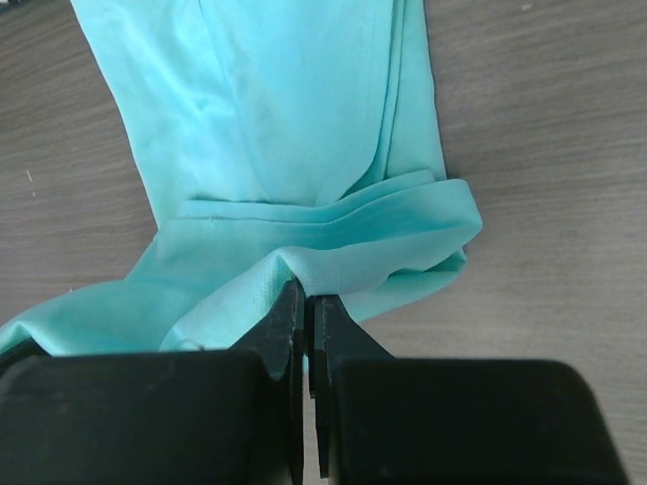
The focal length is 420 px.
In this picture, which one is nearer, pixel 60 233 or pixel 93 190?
pixel 93 190

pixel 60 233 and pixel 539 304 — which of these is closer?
pixel 539 304

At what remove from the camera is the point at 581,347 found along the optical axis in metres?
0.23

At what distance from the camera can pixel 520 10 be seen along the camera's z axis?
0.21 meters

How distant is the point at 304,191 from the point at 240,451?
236mm

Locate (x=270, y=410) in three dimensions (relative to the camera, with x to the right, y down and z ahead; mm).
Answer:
(-6, 19, 47)

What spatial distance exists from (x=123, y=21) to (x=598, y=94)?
306mm

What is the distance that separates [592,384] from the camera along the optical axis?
8.90 inches

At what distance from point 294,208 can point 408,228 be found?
73 mm

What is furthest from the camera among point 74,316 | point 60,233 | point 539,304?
point 60,233

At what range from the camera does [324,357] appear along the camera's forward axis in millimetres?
80

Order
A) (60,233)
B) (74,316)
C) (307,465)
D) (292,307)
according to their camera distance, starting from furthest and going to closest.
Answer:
(60,233) → (74,316) → (292,307) → (307,465)

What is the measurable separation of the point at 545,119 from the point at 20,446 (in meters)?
0.24

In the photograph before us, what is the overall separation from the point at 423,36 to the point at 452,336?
0.17m

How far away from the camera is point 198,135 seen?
0.975 ft

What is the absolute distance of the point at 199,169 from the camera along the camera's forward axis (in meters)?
0.30

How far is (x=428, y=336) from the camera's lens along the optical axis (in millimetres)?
260

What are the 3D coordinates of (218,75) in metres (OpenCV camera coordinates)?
(-0.071, -0.113, 0.279)

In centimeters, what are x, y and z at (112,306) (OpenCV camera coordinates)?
(-11.4, 3.5, 22.2)

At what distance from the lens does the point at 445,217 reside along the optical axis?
0.733 ft

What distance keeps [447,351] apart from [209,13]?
26.4 centimetres

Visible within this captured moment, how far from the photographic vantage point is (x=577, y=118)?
20.7 cm

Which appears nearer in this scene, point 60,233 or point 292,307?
point 292,307
